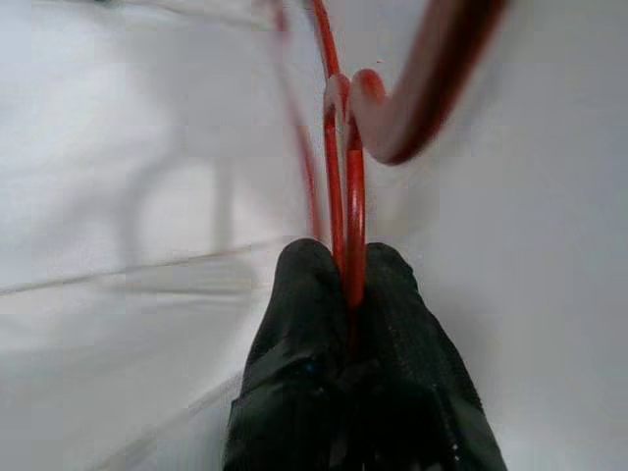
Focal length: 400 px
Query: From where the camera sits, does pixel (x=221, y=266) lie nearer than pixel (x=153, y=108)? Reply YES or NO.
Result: YES
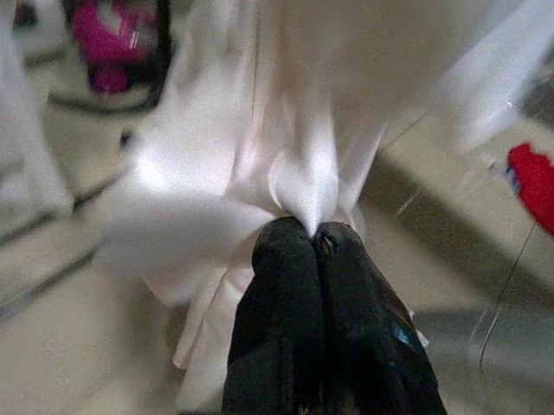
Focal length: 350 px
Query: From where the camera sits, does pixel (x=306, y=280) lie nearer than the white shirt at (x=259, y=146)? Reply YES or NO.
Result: YES
